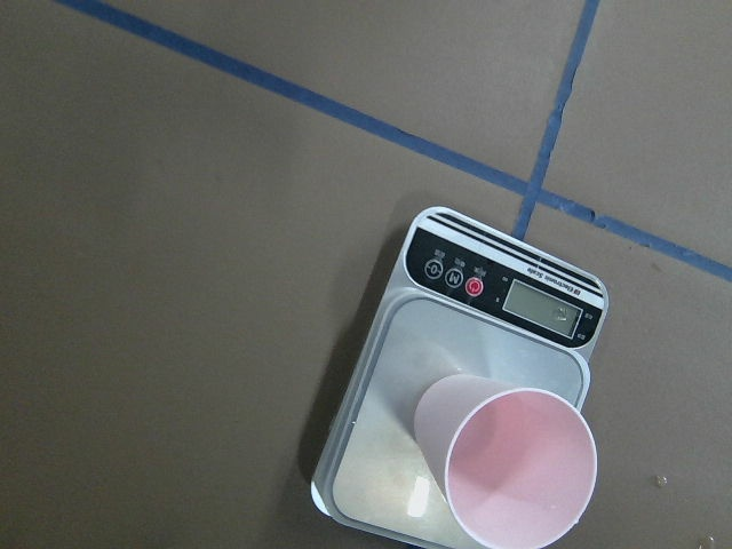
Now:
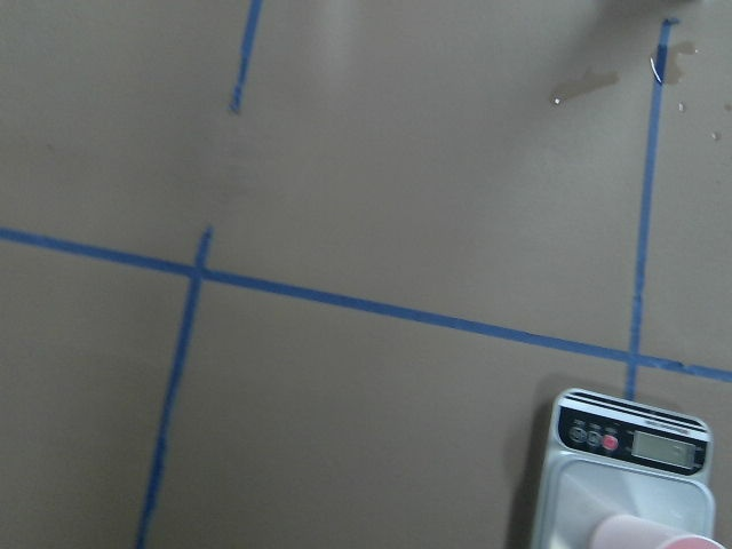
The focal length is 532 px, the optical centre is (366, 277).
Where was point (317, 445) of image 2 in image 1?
out of view
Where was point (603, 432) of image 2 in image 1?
[468, 273]
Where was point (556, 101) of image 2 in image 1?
out of view
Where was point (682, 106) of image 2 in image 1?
out of view
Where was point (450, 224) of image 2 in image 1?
out of view
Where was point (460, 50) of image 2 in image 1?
out of view
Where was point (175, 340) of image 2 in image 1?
out of view
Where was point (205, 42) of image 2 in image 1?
out of view
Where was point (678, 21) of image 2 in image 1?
out of view
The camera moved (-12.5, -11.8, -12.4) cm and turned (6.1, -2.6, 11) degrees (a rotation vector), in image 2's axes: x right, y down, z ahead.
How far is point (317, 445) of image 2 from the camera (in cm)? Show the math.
Match in image 1: out of view, so can't triangulate
Depth by eye ≈ 46.5 cm
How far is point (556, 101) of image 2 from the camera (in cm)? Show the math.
Match in image 1: out of view, so can't triangulate
Depth by eye ≈ 51.8 cm
